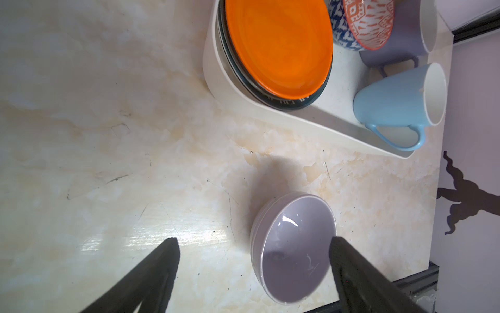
is the light-blue mug at (405, 100) left or right of the glossy round orange plate at (280, 31) in this picture? Answer in JSON.
Answer:
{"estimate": "right"}
To place the lavender mug at (410, 42) at the glossy round orange plate at (280, 31), which direction across the image would it travel, left or right? Answer in JSON.
Answer:
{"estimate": "left"}
robot gripper, reach the light-blue mug at (405, 100): which vertical image direction? Answer in JSON.
Answer:
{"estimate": "up"}
Avoiding the glossy round orange plate at (280, 31): gripper up or down in frame? Answer in JSON.
Answer:
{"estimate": "down"}
Along the gripper's pointing axis, does a displacement of 18 inches bring the fingertips beyond the plane level with the lavender mug at (410, 42)? Answer in JSON.
Answer:
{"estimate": true}
Using the lavender mug at (410, 42) as the anchor, which vertical direction in the image is the light-blue mug at (405, 100)? Answer up or down. Answer in JSON.
Answer:
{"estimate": "down"}
